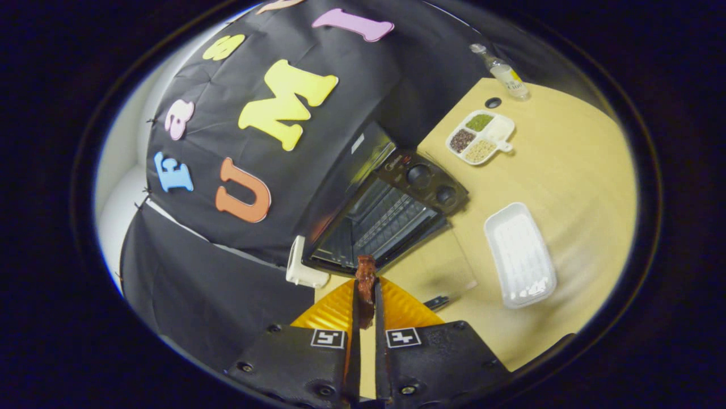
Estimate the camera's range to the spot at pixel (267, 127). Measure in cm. 55.7 centimetres
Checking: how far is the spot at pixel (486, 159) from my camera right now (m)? 0.307 metres
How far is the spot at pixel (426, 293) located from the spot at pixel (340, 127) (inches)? 24.8 inches
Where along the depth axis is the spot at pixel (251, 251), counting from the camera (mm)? 868 millimetres
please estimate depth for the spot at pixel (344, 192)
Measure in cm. 31.4 centimetres
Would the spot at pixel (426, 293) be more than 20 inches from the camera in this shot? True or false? false
